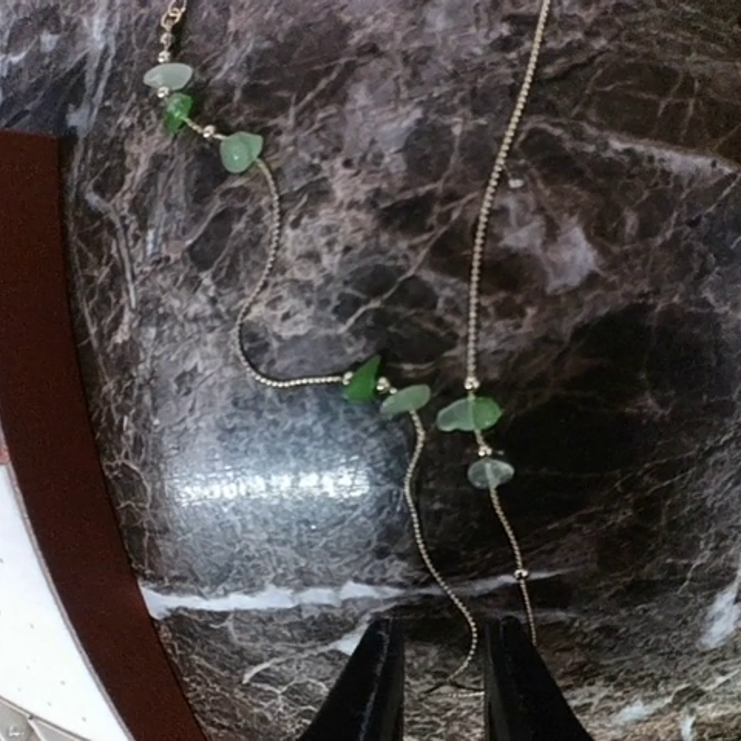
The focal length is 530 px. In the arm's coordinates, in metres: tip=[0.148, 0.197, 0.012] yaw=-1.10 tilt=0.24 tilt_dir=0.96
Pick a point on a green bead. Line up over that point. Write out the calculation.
Green bead: at (476, 412)
Going straight down, the gripper lands at: (445, 629)
Gap right in the image ≈ 0.005 m
Gap up in the image ≈ 0.048 m
Image right, in the arm's axes = (cos(yaw), sin(yaw)) = (cos(-1.10), sin(-1.10)) = (0.454, -0.891)
Image up, in the arm's axes = (-sin(yaw), cos(yaw)) = (0.891, 0.454)
Move = gap right × image right + gap up × image up = 0.005 × (0.454, -0.891) + 0.048 × (0.891, 0.454) = (0.045, 0.017) m
Target = tip + move = (0.148, 0.197) + (0.045, 0.017) = (0.193, 0.214) m
Distance to move = √(0.045² + 0.017²) = 0.048 m
Lined up before the move (within 0.02 m)? 0.048 ≥ 0.02, so no
